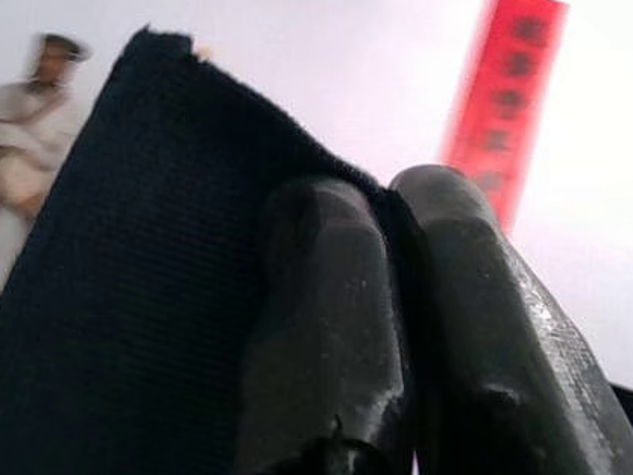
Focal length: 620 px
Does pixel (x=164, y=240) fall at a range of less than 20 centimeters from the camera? Yes
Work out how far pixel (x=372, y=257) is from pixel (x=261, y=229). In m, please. 0.024 meters
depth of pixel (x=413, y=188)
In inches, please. 3.5 inches
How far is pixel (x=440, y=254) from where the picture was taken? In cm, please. 7.2 centimeters
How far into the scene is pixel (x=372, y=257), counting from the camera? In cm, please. 6.9 centimeters
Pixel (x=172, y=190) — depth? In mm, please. 96 millimeters
